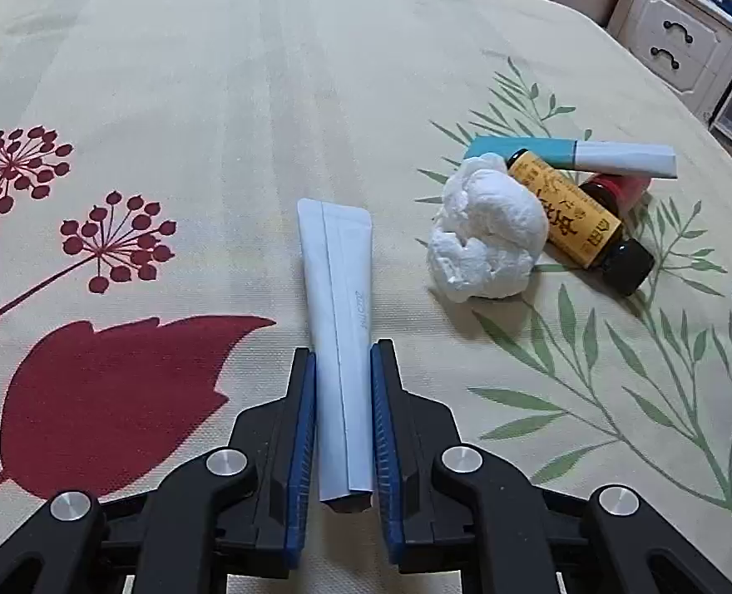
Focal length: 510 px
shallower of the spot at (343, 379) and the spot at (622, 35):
The spot at (343, 379)
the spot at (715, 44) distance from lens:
51.5 in
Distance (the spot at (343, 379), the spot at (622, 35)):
76.7 in
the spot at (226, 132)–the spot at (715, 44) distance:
73.7 in
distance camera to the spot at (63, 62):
8.1 in
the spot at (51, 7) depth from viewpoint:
9.5 in
